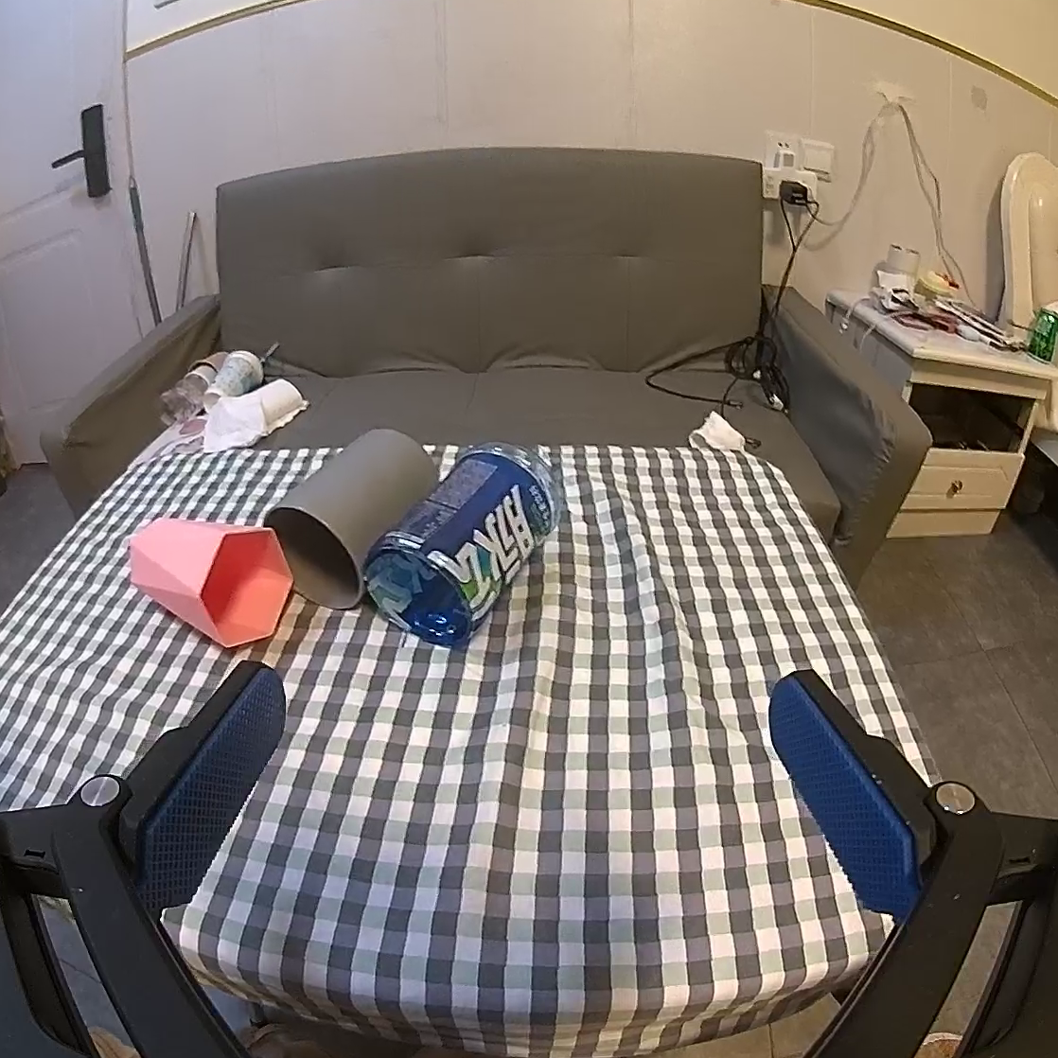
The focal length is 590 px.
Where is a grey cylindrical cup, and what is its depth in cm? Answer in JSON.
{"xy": [350, 527], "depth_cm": 28.9}
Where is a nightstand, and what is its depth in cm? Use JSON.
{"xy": [965, 424], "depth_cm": 115.4}
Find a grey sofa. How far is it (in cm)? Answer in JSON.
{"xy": [491, 281], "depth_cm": 107.3}
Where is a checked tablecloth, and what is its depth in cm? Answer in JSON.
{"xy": [530, 763], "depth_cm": 23.6}
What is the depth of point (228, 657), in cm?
28.2
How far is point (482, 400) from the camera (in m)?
1.007
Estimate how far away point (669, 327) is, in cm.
109.2
